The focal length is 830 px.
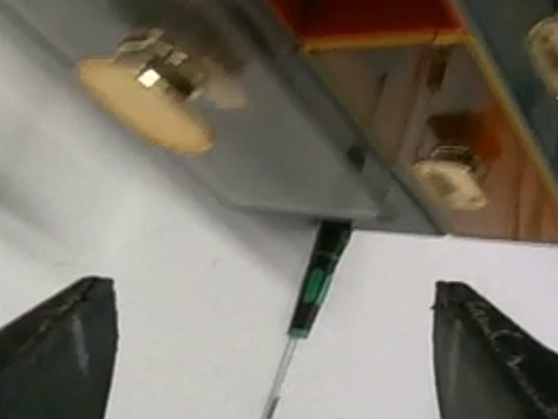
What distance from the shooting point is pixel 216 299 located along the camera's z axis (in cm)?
41.9

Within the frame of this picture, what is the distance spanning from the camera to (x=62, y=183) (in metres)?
0.338

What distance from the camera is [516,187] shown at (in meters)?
0.359

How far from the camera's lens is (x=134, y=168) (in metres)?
0.370

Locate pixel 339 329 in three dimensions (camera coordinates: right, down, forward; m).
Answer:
(0.038, 0.074, 0.514)

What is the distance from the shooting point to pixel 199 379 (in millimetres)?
412

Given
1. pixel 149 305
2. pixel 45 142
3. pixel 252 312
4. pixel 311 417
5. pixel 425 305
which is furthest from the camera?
pixel 425 305

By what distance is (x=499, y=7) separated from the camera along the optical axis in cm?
26.1

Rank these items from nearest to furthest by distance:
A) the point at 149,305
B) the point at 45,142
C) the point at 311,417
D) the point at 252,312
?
1. the point at 45,142
2. the point at 149,305
3. the point at 252,312
4. the point at 311,417

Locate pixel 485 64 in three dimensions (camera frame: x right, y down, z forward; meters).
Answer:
(0.073, -0.051, 0.290)

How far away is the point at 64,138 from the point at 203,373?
143 millimetres

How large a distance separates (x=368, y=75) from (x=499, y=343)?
0.223m

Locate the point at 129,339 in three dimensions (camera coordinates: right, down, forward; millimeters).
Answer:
(-66, 58, 373)

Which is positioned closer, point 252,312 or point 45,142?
point 45,142

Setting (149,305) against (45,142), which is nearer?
(45,142)

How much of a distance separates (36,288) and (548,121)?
8.17 inches

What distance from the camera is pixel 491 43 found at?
27.7 centimetres

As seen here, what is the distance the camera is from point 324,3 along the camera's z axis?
0.318 meters

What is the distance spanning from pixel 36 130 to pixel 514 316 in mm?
549

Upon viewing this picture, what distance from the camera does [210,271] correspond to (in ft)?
1.357

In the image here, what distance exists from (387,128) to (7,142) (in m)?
0.153

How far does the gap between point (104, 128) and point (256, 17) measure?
87 mm
